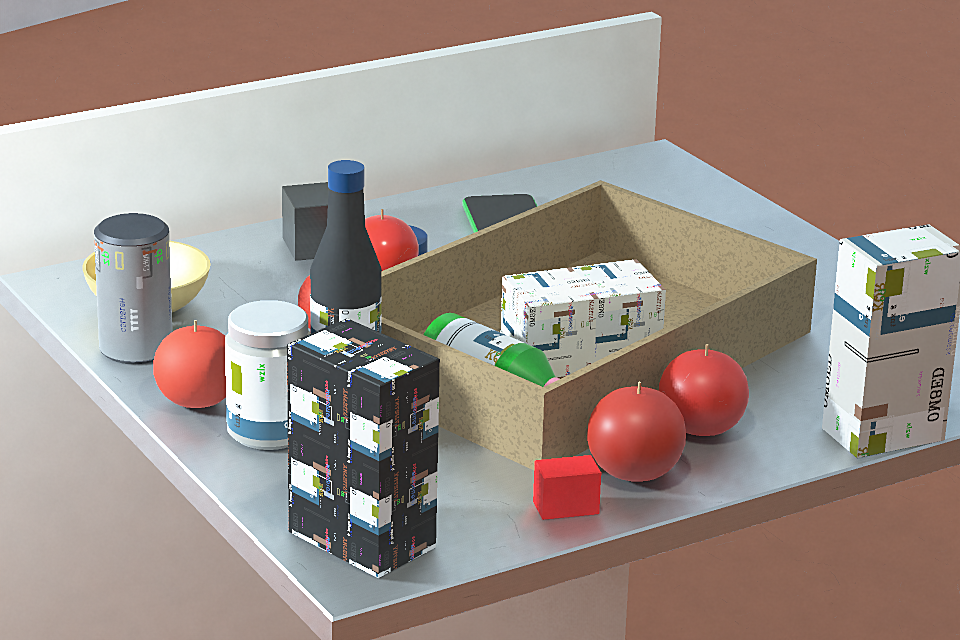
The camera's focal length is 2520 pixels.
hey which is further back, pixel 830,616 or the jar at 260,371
pixel 830,616

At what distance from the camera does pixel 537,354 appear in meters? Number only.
2.15

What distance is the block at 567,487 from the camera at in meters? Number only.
2.01

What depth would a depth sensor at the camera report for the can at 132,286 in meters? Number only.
2.21

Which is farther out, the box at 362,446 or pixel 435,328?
pixel 435,328

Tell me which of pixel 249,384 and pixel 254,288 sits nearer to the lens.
pixel 249,384

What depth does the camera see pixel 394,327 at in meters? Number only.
2.16

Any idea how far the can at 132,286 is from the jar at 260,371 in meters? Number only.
0.20

